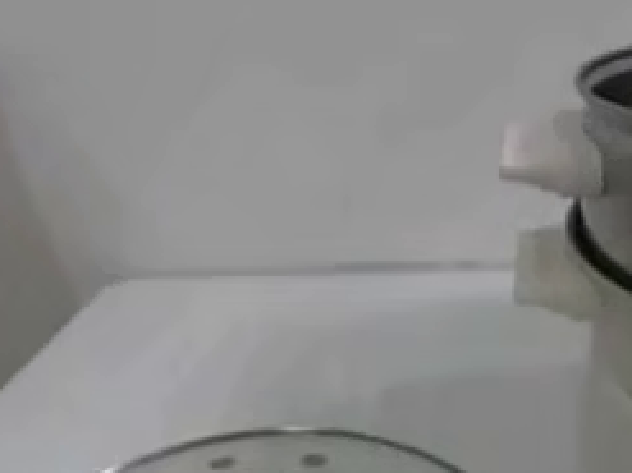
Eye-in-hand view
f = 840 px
[request] Do you know how wide the white handle at pixel (551, 154) is?
[reply] 0.043m.
